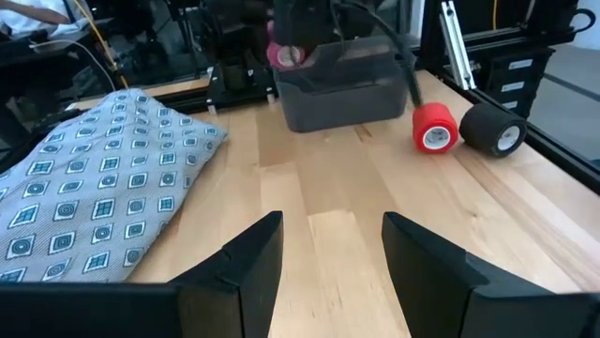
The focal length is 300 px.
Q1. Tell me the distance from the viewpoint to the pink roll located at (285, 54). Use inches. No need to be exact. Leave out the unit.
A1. 15

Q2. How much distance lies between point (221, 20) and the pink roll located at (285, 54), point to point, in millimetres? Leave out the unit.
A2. 147

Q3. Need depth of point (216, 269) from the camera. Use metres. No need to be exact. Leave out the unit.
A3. 0.06

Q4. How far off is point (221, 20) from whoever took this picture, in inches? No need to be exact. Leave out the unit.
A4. 18

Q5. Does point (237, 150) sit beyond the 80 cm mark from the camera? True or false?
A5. False

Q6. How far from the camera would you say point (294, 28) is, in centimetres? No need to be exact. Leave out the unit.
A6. 31

